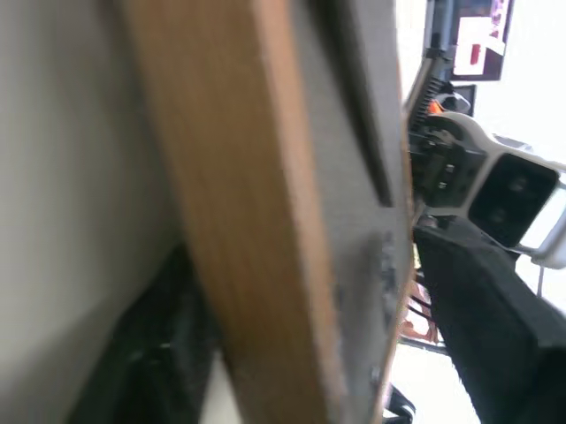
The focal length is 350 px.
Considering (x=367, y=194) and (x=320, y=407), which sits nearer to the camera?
(x=320, y=407)

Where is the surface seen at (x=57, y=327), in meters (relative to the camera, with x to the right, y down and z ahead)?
(-0.043, 0.022, 0.066)

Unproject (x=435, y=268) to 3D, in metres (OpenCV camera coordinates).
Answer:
(0.039, 0.014, 0.088)

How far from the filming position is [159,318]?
2.45 inches

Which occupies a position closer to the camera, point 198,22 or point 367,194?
point 198,22

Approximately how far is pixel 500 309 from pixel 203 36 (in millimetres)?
69

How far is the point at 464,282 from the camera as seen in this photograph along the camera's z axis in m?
0.074

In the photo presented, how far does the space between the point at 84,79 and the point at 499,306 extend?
88 millimetres

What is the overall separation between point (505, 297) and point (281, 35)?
60 mm

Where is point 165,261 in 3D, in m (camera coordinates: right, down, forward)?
(-0.026, 0.011, 0.078)

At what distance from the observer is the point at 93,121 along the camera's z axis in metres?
0.067

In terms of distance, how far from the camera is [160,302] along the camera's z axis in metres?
0.065

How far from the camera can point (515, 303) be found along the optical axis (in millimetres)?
62

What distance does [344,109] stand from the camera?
3.13 inches

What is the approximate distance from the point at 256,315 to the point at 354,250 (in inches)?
1.29

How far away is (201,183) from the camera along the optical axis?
0.185 feet

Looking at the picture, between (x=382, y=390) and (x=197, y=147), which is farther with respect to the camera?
(x=382, y=390)

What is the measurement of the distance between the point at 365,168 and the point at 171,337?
0.209 feet

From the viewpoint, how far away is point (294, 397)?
6.4cm

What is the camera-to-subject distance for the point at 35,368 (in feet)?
0.210
